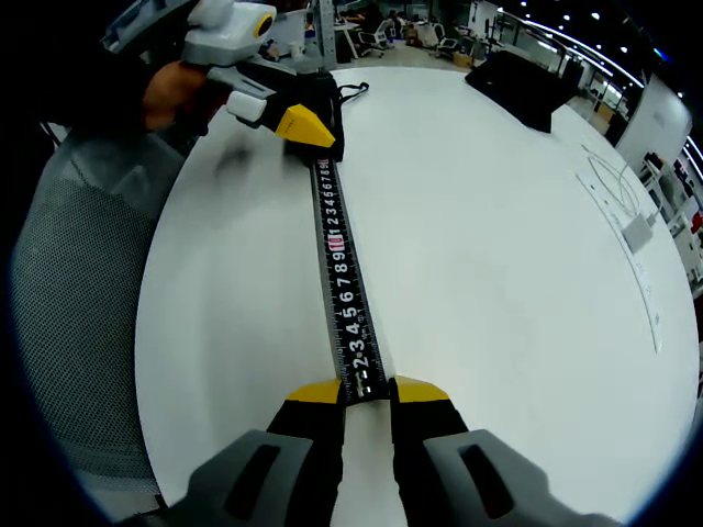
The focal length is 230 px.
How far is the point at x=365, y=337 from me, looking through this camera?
4.9 inches
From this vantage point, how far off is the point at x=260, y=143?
9.6 inches
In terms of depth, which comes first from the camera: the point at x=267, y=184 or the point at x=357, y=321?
the point at x=357, y=321
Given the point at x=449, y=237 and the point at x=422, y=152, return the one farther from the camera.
the point at x=422, y=152
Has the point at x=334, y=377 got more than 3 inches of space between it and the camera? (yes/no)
yes
